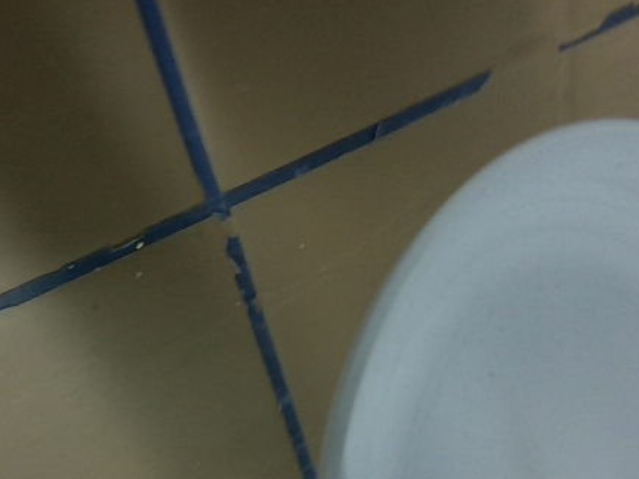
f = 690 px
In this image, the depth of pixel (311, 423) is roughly 49.8 cm.
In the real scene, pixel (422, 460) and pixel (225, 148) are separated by 23.0 cm, point to point.
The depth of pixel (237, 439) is 47.2 cm.
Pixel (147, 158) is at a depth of 36.3 cm.
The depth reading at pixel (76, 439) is 41.0 cm.
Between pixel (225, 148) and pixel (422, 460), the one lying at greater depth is pixel (225, 148).
